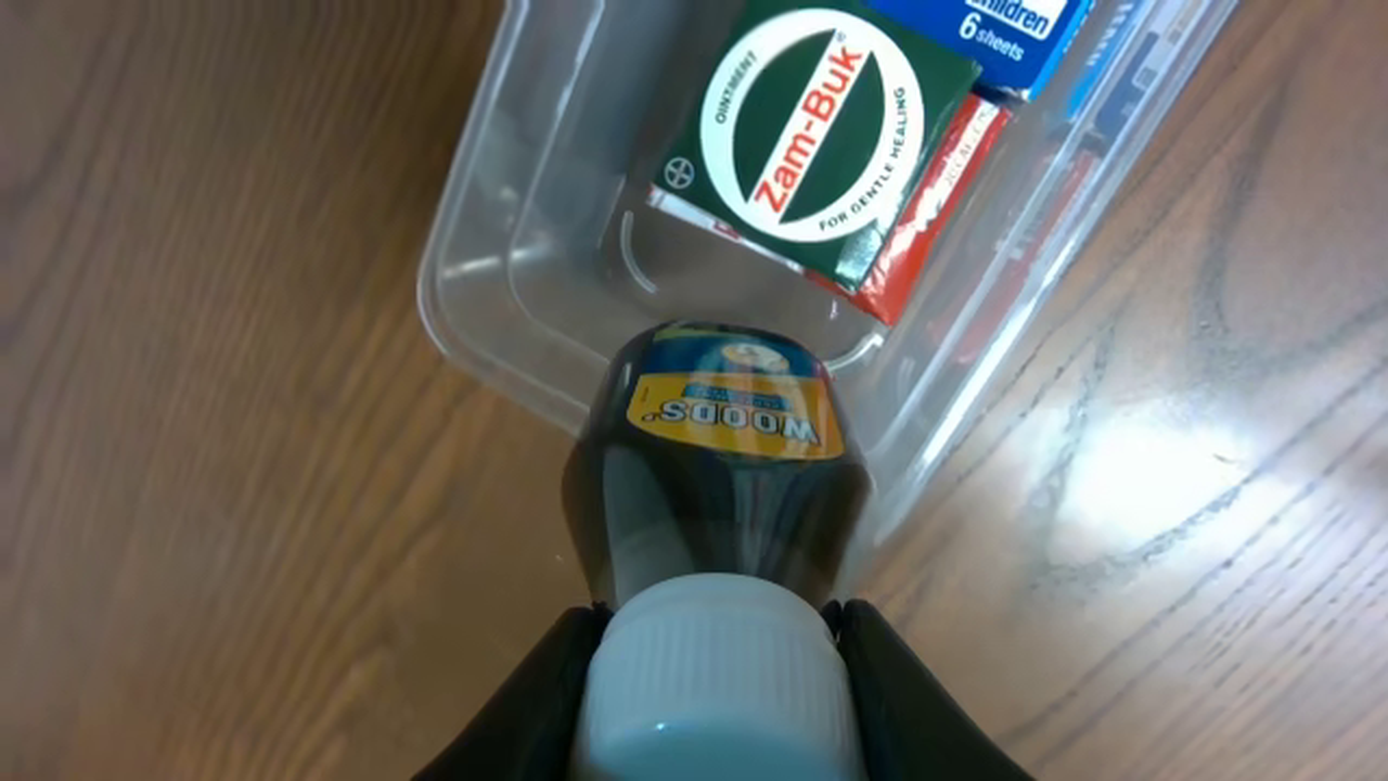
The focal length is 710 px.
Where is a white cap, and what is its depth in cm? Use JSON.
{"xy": [716, 695], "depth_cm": 6.8}
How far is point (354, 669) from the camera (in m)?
0.336
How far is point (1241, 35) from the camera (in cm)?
21.1
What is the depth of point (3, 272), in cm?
32.2
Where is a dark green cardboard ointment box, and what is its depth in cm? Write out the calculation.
Location: (836, 94)
Edge pixels: (709, 79), (914, 187)
Size in pixels = sqrt((914 - 709)^2 + (187 - 79)^2) = 232 px
True size ≈ 6.2 cm
Depth = focal length * true size / size in pixels = 710 * 6.2 / 232 = 19.0 cm
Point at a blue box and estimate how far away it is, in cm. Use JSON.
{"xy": [1013, 33], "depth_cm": 18.1}
